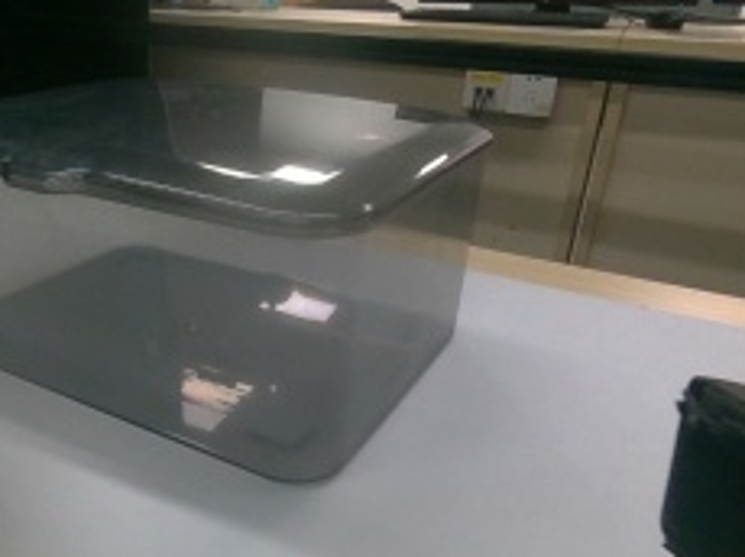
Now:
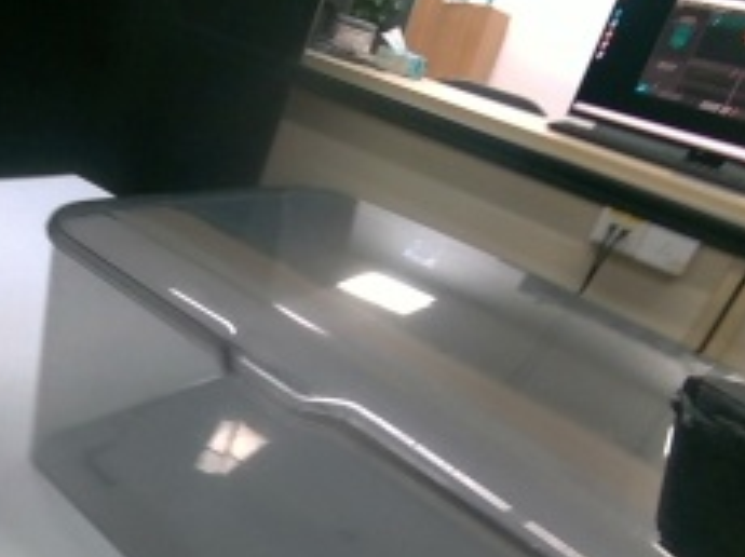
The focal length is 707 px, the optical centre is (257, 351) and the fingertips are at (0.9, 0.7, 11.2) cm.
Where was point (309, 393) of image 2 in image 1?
[54, 173]
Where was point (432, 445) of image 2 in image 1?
[140, 175]
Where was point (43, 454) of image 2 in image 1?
out of view
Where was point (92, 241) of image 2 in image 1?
out of view
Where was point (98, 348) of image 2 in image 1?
out of view
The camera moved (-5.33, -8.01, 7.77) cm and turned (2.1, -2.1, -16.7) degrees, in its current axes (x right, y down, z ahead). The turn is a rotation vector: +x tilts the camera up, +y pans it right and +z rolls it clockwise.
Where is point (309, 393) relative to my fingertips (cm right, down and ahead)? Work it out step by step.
In image 1: (54, 173)
Lens distortion: small
Corrected for the turn = (54, 173) rotated by (-2.1, 2.1, 16.7) degrees = (138, 155)
Disparity in y = 155 - 393 = -238 px
Pixels from centre = 155 - 351 = -196 px
Depth = (focal length × move down - pixels from centre × move ahead) / disparity = (707 × (-8.01) - (-196) × 7.77) / (-238) = (-5663.07 - (-1522.92)) / (-238) = -4140.15 / (-238) = 17.4 cm
Right of the camera = (x - centre x) × depth / focal length = (309 - 257) × 17.4 / 707 = 1.3 cm
Down from the camera = (y - centre y) × depth / focal length = (393 - 351) × 17.4 / 707 = 1.0 cm
Offset = (right, down, depth) - fingertips = (1.3, 1.0, 17.4) - (0.9, 0.7, 11.2) = (0.4, 0.3, 6.2) cm
Would closing now pinch that exact spot? no
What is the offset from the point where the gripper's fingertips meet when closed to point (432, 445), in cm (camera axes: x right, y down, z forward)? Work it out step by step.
In image 1: (140, 175)
Lens distortion: small
Corrected for the turn = (140, 175) rotated by (-2.1, 2.1, 16.7) degrees = (218, 181)
Disparity in y = 181 - 445 = -264 px
Pixels from centre = 181 - 351 = -170 px
Depth = (focal length × move down - pixels from centre × move ahead) / disparity = (707 × (-8.01) - (-170) × 7.77) / (-264) = (-5663.07 - (-1320.9)) / (-264) = -4342.17 / (-264) = 16.4 cm
Right of the camera = (x - centre x) × depth / focal length = (432 - 257) × 16.4 / 707 = 4.1 cm
Down from the camera = (y - centre y) × depth / focal length = (445 - 351) × 16.4 / 707 = 2.2 cm
Offset = (right, down, depth) - fingertips = (4.1, 2.2, 16.4) - (0.9, 0.7, 11.2) = (3.2, 1.5, 5.2) cm
Would closing now pinch that exact spot? no
